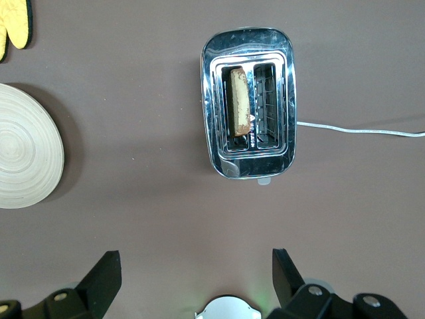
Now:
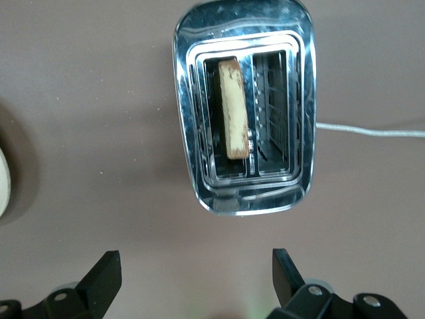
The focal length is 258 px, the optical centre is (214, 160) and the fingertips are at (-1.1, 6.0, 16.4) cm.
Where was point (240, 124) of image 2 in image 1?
[244, 108]
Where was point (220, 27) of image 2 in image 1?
[232, 48]
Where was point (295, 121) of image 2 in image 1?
[282, 111]
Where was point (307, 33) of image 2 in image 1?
[288, 52]
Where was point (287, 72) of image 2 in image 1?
[276, 77]
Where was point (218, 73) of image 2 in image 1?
[230, 77]
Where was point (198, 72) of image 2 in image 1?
[217, 76]
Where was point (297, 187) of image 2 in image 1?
[284, 157]
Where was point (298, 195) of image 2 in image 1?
[285, 164]
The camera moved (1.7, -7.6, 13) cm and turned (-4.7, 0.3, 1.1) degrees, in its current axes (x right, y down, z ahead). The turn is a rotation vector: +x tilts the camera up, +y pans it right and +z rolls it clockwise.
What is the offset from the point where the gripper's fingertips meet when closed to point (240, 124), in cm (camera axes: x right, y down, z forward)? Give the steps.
Match in image 1: (244, 108)
Lens distortion: small
Corrected for the turn = (244, 108) rotated by (4.7, -0.3, -1.1) degrees = (242, 85)
Parallax in y = 85 - 124 = -39 px
Pixels from centre = 85 - 160 = -75 px
Depth = (focal length * move down - pixels from centre * move ahead) / parallax = (258 * (-7.6) - (-75) * 13) / (-39) = (-1960.8 - (-975)) / (-39) = -985.8 / (-39) = 25.3 cm
Right of the camera = (x - centre x) * depth / focal length = (240 - 214) * 25.3 / 258 = 2.5 cm
Down from the camera = (y - centre y) * depth / focal length = (124 - 160) * 25.3 / 258 = -3.5 cm
From the fingertips = (right, down, depth) - fingertips = (2.5, -3.5, 25.3) - (-1.1, 6.0, 16.4) = (3.6, -9.5, 8.9) cm
If I closed now, would that point be between the fingertips? no
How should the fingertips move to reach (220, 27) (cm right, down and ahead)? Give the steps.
Match in image 1: (232, 48)
Lens distortion: small, but the parallax is too slight for a reliable depth
Estimated depth ≈ 25.6 cm
Right of the camera = (x - centre x) * depth / focal length = (220 - 214) * 25.6 / 258 = 0.6 cm
Down from the camera = (y - centre y) * depth / focal length = (27 - 160) * 25.6 / 258 = -13.2 cm
From the fingertips = (right, down, depth) - fingertips = (0.6, -13.2, 25.6) - (-1.1, 6.0, 16.4) = (1.7, -19.2, 9.2) cm
If I closed now, would that point be between the fingertips? no
